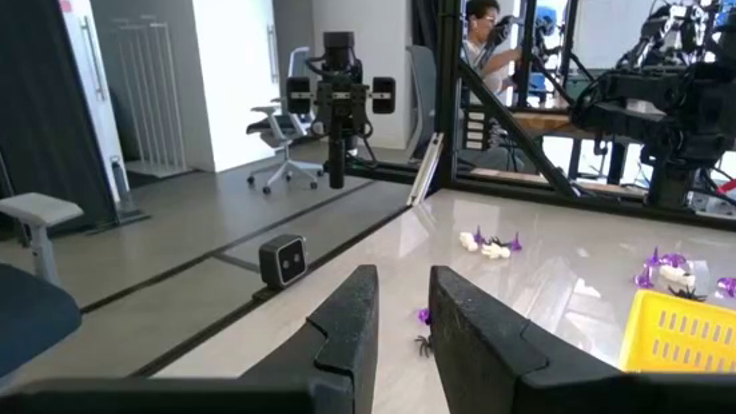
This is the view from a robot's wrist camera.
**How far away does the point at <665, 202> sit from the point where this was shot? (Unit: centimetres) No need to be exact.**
About 67 cm.

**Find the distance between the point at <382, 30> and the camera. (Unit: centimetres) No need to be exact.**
About 394 cm.

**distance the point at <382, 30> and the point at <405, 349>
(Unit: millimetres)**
About 3960 mm.

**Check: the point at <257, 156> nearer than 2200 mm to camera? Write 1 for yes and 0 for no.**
0

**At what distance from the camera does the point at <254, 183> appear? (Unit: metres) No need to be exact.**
About 3.56 m.

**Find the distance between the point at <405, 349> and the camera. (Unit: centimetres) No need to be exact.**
About 37 cm.

